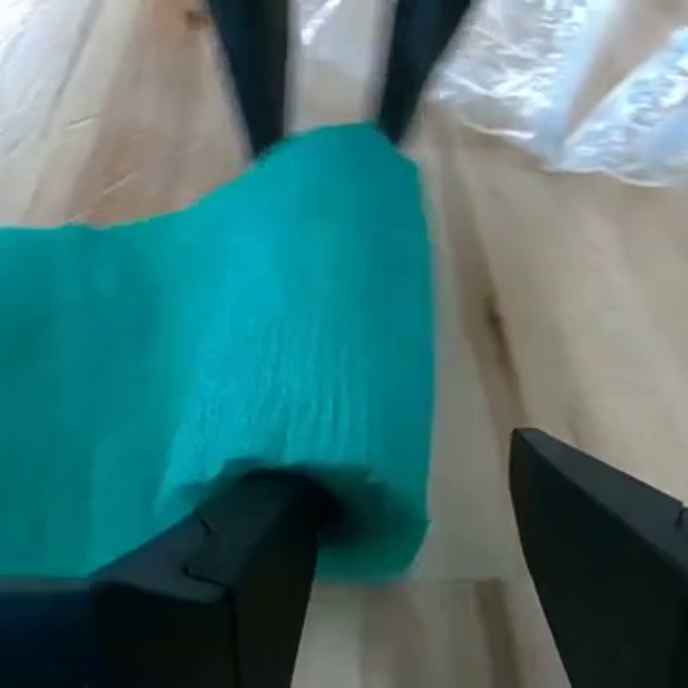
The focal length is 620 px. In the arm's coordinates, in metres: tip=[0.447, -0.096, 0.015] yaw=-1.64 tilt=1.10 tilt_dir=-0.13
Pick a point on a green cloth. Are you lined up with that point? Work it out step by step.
Green cloth: at (14, 385)
Going straight down, the gripper lands at: (388, 519)
Gap right in the picture ≈ -0.081 m
Gap up in the picture ≈ 0.022 m
Picture right, in the arm's axes = (cos(yaw), sin(yaw)) = (cos(-1.64), sin(-1.64)) = (-0.069, -0.998)
Picture up, in the arm's axes = (-sin(yaw), cos(yaw)) = (0.998, -0.069)
Move = gap right · picture right + gap up · picture up = -0.081 · (-0.069, -0.998) + 0.022 · (0.998, -0.069) = (0.028, 0.079) m
Target = tip + move = (0.447, -0.096) + (0.028, 0.079) = (0.475, -0.017) m
Length of the move = √(0.028² + 0.079²) = 0.084 m
Lined up (within 0.02 m)? 0.084 ≥ 0.02, so no
